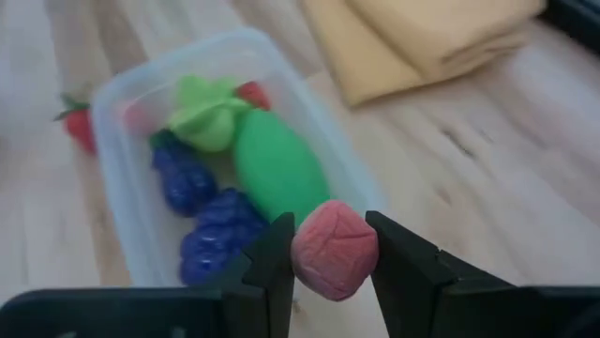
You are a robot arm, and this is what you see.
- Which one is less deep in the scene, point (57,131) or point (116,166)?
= point (116,166)
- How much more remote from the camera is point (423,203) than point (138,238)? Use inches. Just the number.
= 2.0
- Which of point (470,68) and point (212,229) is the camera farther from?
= point (470,68)
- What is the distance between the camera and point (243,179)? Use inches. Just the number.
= 7.1
